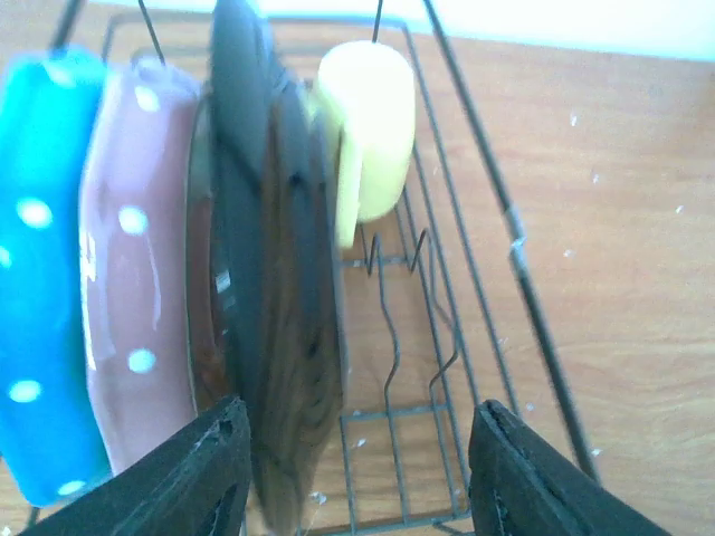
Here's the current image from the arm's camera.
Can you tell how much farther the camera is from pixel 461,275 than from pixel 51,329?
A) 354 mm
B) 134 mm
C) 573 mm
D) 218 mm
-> D
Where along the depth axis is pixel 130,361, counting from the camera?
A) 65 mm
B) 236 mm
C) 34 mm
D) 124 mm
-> D
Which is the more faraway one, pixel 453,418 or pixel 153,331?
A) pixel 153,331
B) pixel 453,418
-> B
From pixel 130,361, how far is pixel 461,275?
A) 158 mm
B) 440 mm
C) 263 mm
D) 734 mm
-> C
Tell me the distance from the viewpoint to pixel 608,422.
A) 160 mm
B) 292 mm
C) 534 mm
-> B
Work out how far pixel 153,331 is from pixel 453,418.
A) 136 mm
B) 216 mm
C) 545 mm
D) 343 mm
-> B
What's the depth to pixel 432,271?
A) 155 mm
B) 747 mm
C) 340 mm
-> C
